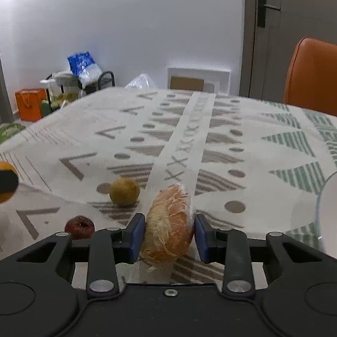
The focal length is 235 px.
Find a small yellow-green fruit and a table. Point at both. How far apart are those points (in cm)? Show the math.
Small yellow-green fruit: at (124, 191), depth ≈ 19.9 cm
Table: at (227, 150), depth ≈ 27.7 cm
Offset in the image plane ≈ 11.5 cm
Depth offset = 27.7 − 19.9 = 7.8 cm
Total distance = √(offset in the image plane² + depth offset²) = √(11.5² + 7.8²) = 13.9 cm
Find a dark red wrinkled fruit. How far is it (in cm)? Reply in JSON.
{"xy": [80, 225], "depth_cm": 16.5}
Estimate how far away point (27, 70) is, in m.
2.02
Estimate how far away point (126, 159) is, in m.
0.26
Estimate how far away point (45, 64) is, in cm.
192.7
